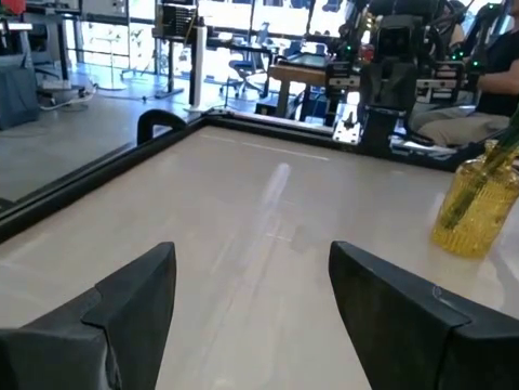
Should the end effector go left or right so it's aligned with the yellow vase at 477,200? right
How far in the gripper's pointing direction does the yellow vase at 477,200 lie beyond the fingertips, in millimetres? 265 millimetres
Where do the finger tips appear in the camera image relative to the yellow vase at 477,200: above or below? below
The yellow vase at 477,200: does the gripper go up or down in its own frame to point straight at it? down
